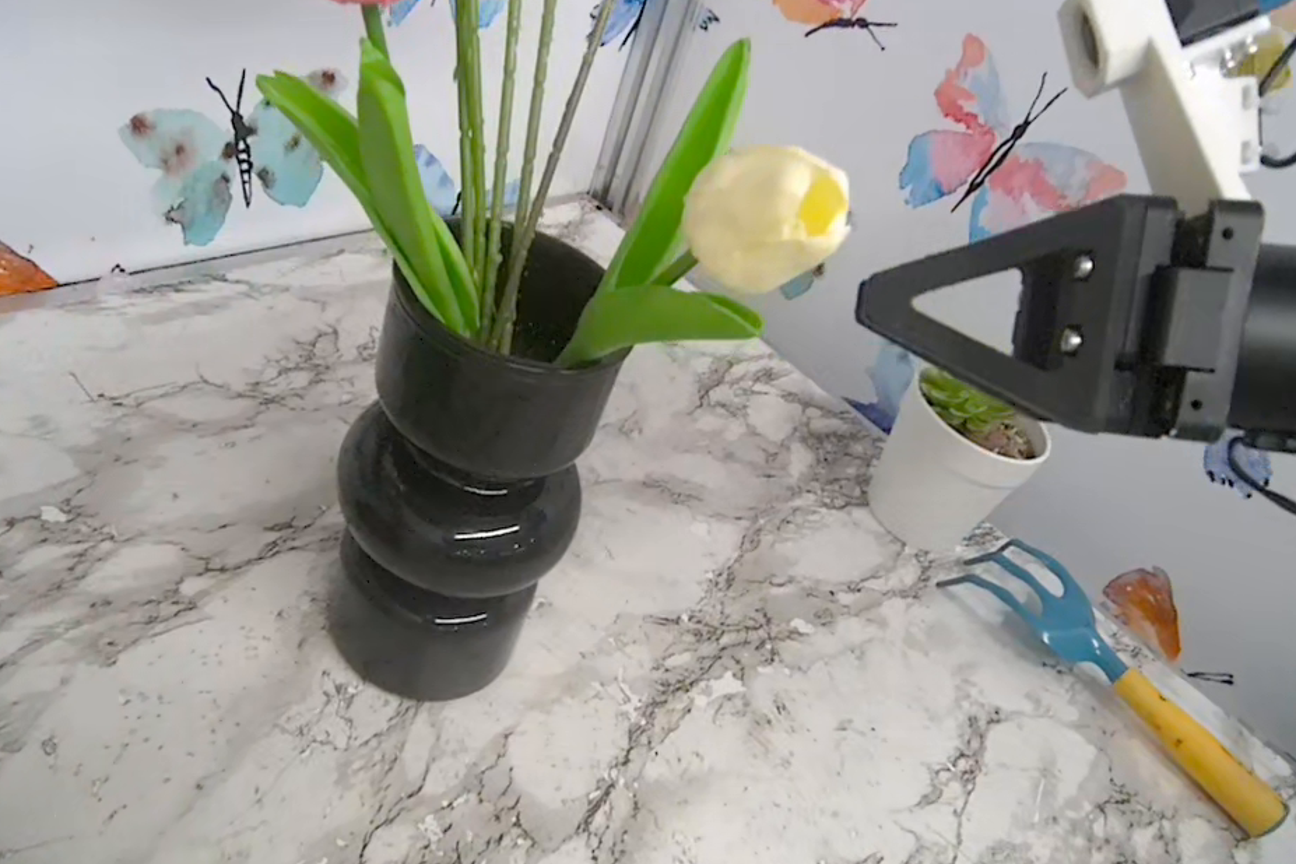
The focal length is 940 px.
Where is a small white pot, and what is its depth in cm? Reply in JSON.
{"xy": [952, 464], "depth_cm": 57.7}
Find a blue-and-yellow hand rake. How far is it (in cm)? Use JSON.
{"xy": [1113, 674], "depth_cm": 56.4}
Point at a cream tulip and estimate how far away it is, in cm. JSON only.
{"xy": [764, 217], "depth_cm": 21.8}
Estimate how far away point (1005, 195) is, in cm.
67.7
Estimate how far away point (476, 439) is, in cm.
34.3
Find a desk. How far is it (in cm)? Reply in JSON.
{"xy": [675, 842], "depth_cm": 41.4}
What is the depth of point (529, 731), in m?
0.43
